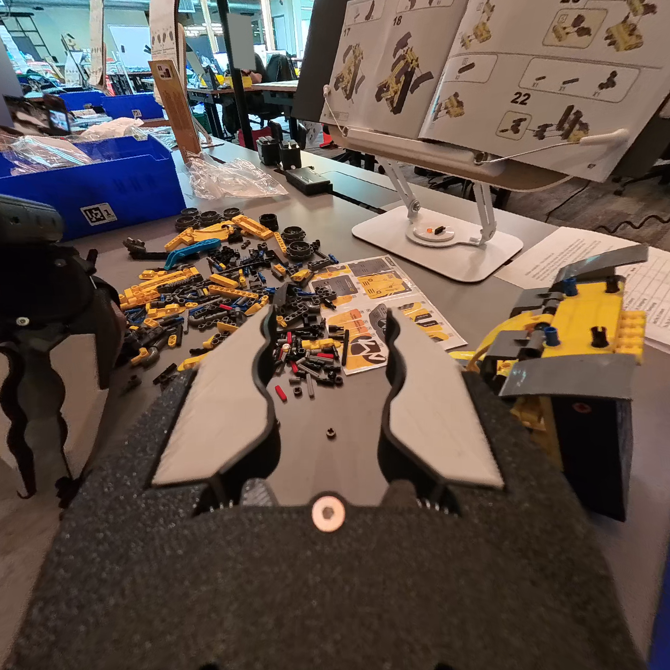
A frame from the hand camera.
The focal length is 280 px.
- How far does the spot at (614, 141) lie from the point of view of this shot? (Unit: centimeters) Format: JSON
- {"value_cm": 19.6}
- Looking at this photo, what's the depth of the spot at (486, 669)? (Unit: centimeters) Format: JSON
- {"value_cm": 3.7}
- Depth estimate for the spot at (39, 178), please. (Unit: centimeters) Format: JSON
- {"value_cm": 40.5}
